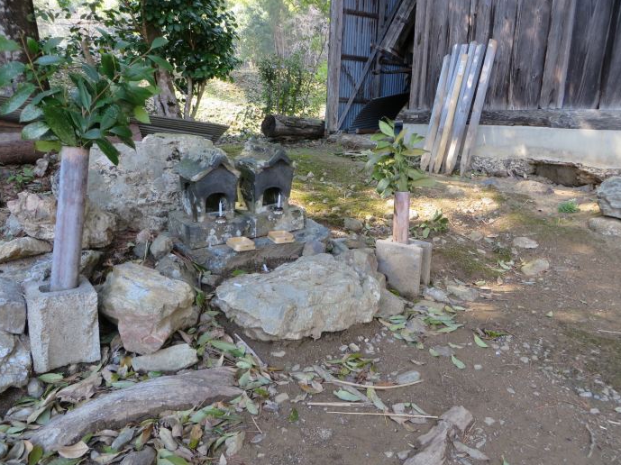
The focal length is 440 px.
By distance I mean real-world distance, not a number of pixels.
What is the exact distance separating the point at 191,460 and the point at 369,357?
117 centimetres

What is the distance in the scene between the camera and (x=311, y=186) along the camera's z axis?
5.66 metres

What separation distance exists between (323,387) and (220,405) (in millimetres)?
540

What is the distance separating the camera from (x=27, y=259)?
2783 millimetres

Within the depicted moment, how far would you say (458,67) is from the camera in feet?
21.3

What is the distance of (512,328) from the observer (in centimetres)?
288

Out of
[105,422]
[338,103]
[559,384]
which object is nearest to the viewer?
[105,422]

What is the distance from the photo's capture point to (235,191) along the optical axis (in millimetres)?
3341

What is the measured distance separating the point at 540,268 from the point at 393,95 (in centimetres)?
759

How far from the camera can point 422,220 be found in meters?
4.71

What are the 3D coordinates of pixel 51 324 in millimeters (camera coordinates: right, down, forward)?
(-1275, 456, 2171)

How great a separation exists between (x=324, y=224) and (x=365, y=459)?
109 inches

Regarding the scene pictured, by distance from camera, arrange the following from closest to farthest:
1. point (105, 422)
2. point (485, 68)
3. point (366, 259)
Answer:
point (105, 422), point (366, 259), point (485, 68)

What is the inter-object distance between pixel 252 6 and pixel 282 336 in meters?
27.1

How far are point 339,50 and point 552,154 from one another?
224 inches

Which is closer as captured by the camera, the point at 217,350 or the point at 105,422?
the point at 105,422

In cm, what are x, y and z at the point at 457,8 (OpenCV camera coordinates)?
(228, -348, 684)

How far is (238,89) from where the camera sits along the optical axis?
17.4 metres

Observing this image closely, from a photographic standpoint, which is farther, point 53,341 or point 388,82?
point 388,82

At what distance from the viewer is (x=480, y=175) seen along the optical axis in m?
6.33

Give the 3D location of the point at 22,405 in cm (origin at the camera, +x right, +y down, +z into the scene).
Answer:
(-134, 80, 205)

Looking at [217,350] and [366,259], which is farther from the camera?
[366,259]

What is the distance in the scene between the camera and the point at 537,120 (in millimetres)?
5737
